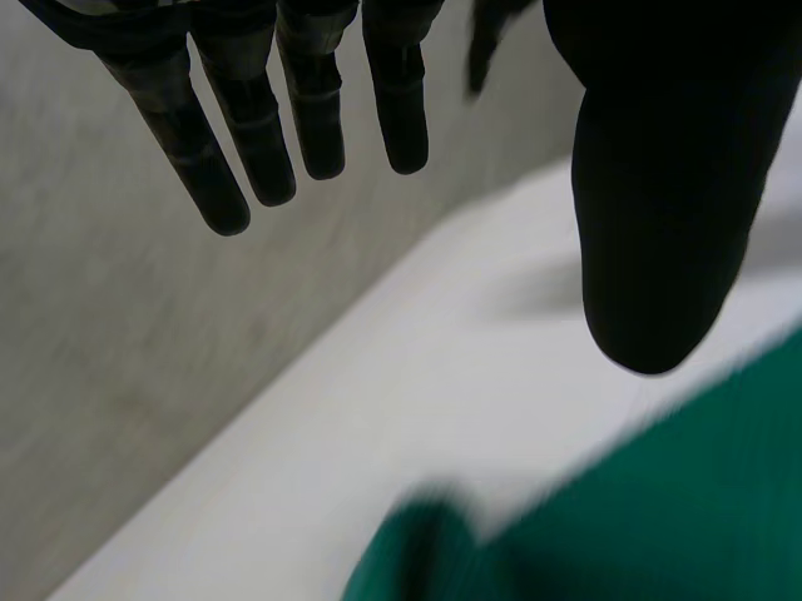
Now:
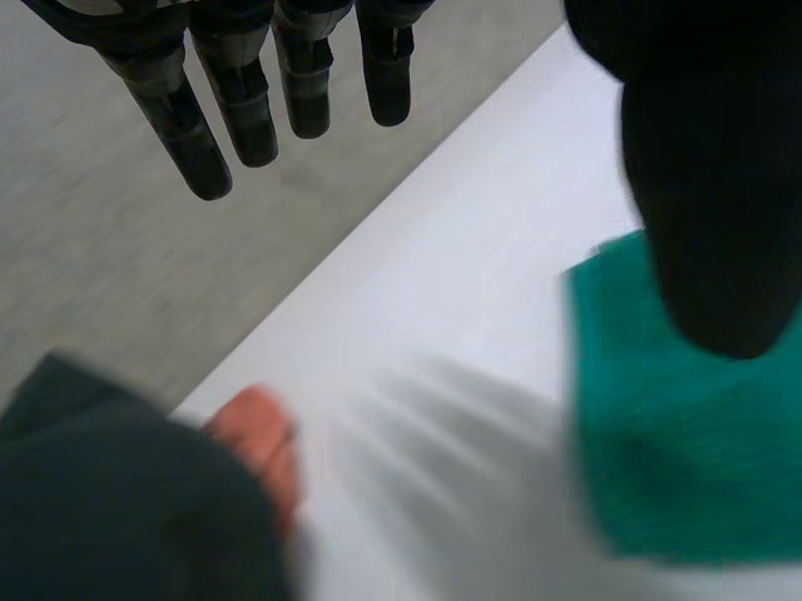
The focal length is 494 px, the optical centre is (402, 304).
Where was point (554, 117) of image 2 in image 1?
[389, 352]
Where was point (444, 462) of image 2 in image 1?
out of view
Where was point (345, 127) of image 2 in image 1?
[192, 345]
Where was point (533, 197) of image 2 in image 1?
[342, 466]
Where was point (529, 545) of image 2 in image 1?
out of view
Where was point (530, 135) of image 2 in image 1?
[366, 371]
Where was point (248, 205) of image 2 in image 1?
[62, 441]
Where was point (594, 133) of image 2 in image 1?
[412, 387]
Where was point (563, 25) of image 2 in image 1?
[425, 238]
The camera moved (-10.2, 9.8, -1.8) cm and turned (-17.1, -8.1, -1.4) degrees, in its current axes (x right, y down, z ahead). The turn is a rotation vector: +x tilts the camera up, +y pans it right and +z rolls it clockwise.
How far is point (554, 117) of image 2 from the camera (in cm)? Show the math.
Same point in image 1: (389, 352)
Lens distortion: small
With the camera's turn undone = (389, 352) rotated by (17.1, 8.1, 1.4) degrees = (461, 203)
Disparity in x = 461 - 554 = -93 px
Pixels from centre = 461 - 402 = 59 px
Depth = (focal length · move right - pixels from centre · move ahead) / disparity = (494 · (-10.2) - 59 · (-1.8)) / (-93) = (-5038.8 - (-106.2)) / (-93) = -4932.6 / (-93) = 53.0 cm
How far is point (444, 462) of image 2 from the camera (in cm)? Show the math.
Same point in image 1: out of view, so can't triangulate
Depth by eye ≈ 25.8 cm
